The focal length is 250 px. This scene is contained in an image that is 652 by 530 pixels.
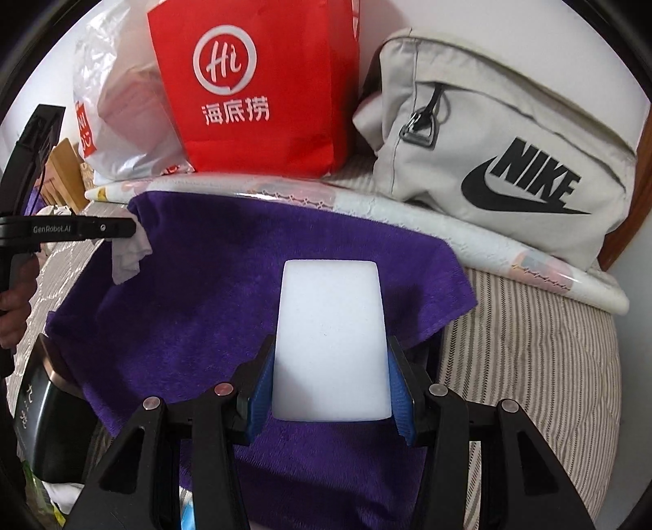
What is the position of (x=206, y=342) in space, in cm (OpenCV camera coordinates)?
(-9.2, 4.8, 16.6)

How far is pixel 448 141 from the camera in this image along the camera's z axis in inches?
6.72

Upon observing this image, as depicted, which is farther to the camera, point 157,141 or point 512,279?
point 157,141

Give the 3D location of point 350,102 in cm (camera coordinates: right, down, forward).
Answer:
(2.1, -19.3, 22.7)

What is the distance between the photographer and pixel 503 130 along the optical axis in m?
0.143

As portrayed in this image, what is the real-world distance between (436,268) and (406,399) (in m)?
0.109

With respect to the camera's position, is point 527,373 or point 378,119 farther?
point 378,119

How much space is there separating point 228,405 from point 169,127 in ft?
1.270

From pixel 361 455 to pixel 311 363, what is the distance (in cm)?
7.4

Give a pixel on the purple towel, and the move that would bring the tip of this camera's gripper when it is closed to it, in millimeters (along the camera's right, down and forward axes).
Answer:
(227, 309), offset (-81, -12, 53)

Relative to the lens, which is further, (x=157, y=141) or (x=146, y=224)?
(x=157, y=141)

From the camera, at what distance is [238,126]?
0.235 meters

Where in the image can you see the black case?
[44, 431]

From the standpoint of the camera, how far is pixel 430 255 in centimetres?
16.8

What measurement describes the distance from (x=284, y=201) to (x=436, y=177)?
0.133 metres

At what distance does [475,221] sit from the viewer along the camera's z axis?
0.193 metres

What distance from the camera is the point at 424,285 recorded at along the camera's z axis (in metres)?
0.159

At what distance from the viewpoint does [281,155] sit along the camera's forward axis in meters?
0.256

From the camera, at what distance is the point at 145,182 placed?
0.250 meters

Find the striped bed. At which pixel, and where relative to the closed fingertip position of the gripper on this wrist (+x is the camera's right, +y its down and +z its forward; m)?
(530, 367), offset (0.165, 0.039, 0.022)
